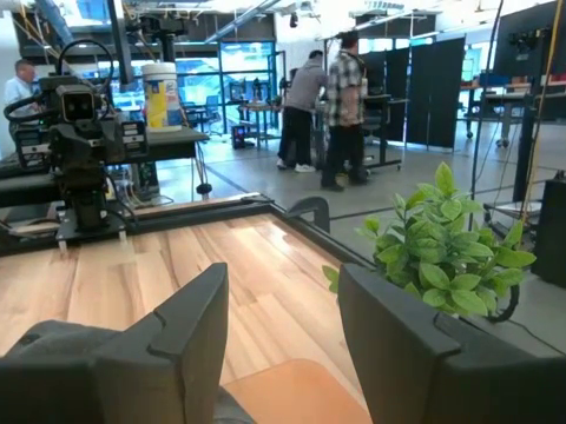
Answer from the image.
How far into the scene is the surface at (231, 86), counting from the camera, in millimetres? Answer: Maybe 5294 mm.
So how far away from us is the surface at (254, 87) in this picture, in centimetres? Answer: Close to 532.5 cm.
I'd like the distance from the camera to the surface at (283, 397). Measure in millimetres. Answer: Approximately 259 mm.
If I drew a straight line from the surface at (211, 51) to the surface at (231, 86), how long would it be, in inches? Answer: Roughly 20.8 in in a straight line.
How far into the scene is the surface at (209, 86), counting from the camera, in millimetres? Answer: Around 5205 mm.
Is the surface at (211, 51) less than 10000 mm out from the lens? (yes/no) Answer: yes
